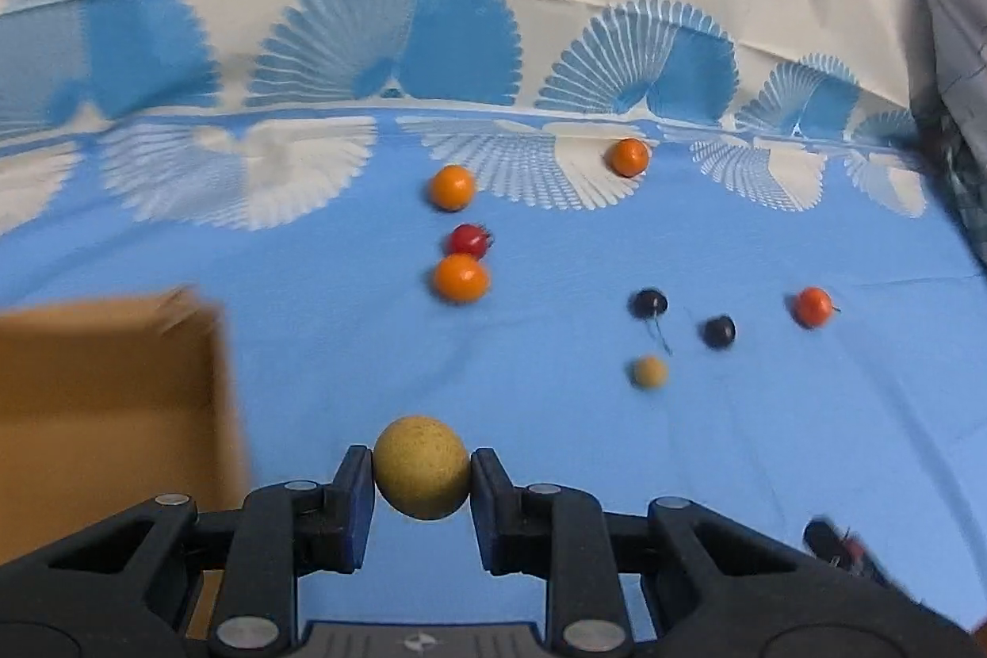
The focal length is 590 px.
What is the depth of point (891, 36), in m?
0.60
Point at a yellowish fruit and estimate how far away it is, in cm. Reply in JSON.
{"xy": [421, 456], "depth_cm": 13.2}
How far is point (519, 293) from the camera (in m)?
0.46
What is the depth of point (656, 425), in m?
0.41
